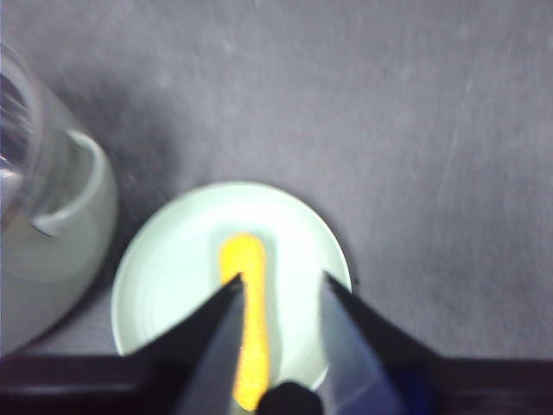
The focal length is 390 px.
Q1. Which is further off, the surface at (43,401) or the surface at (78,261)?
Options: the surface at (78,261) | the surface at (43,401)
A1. the surface at (78,261)

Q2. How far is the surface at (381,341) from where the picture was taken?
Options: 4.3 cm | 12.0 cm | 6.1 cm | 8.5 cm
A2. 8.5 cm

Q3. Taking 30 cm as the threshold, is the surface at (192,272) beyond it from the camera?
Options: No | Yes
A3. Yes

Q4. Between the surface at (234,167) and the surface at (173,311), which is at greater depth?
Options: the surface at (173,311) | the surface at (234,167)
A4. the surface at (234,167)

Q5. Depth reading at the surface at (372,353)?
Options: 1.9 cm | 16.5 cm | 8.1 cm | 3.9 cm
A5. 8.1 cm

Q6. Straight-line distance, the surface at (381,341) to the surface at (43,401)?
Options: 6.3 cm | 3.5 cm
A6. 6.3 cm

